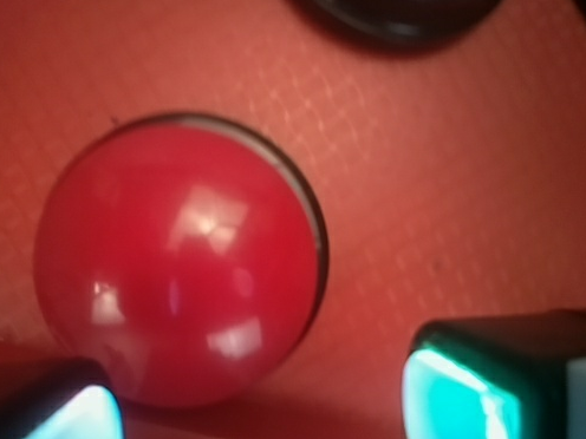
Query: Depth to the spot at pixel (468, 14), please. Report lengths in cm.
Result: About 11.8 centimeters.
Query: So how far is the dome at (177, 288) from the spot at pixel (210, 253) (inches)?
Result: About 0.4 inches, straight-line.
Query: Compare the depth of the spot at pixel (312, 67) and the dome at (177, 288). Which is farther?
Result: It would be the spot at pixel (312, 67).
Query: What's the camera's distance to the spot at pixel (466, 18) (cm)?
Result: 11.9 centimeters, roughly.
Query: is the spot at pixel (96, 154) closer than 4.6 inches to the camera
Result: Yes
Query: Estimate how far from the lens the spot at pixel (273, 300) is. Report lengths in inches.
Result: Roughly 3.8 inches.
